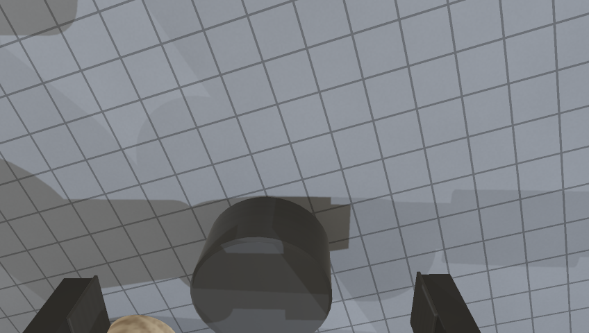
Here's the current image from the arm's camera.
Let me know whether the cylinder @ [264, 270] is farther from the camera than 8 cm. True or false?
true
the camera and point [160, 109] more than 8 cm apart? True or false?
true
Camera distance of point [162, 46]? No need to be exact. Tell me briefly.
The depth is 12 cm.
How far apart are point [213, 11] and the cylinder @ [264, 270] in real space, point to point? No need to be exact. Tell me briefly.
They're about 8 cm apart.
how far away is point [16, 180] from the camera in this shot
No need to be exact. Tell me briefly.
Maybe 14 cm.
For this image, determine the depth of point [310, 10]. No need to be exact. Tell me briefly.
Approximately 11 cm.
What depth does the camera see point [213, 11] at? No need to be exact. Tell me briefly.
Close to 12 cm.
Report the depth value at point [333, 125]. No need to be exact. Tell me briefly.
Around 13 cm.
